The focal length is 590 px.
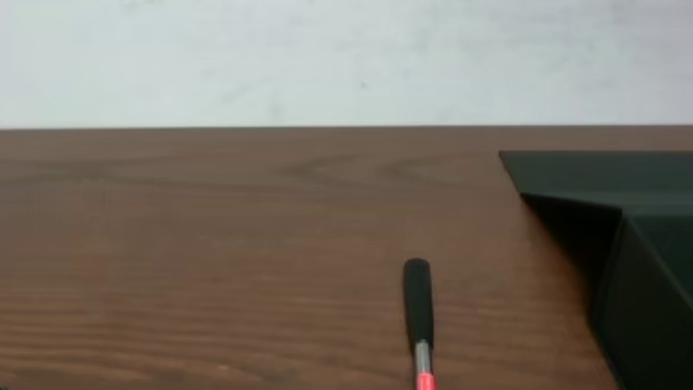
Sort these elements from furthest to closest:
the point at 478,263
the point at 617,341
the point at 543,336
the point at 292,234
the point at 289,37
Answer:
the point at 289,37 → the point at 292,234 → the point at 478,263 → the point at 543,336 → the point at 617,341

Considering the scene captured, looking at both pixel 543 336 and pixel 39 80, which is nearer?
pixel 543 336

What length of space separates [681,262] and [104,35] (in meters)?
0.514

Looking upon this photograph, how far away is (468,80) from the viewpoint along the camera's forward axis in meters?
0.580

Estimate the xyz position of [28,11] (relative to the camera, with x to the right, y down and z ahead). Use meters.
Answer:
(-0.306, -0.176, 0.550)

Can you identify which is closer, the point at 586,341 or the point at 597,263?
the point at 586,341

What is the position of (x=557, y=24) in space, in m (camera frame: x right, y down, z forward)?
(0.191, -0.155, 0.553)

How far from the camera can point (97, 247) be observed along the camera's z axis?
1.392 feet

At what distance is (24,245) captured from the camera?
0.426 meters

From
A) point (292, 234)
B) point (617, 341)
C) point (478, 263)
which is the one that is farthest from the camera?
point (292, 234)

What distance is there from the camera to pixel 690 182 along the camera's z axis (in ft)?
1.636

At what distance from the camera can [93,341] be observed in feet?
1.111

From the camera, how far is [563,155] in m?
0.546

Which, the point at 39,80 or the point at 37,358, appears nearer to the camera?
the point at 37,358

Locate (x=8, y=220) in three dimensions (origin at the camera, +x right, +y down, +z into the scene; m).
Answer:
(-0.274, 0.020, 0.457)

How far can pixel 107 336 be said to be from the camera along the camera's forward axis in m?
0.343

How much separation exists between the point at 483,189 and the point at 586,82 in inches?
6.80

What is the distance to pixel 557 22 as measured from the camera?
0.552 metres

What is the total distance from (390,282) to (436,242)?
6.0 centimetres

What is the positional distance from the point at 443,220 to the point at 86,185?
31.1 centimetres

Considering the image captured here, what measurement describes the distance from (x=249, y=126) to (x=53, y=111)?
208mm

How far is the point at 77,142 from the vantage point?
1.926ft
